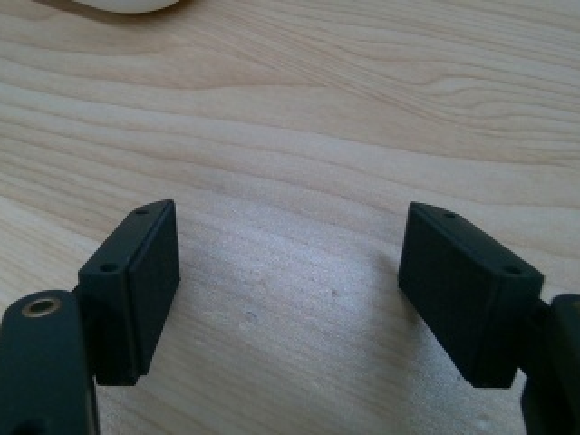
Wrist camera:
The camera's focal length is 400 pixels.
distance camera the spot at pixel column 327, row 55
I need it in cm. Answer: Around 15.0 centimeters
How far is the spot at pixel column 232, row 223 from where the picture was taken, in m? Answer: Around 0.112 meters
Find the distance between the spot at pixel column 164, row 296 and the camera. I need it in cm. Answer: Around 7.8 centimeters
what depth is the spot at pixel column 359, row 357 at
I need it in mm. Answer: Around 97 millimeters
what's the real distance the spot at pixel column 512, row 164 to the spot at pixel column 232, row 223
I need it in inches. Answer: Around 3.6 inches
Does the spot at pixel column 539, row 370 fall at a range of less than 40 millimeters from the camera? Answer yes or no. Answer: No
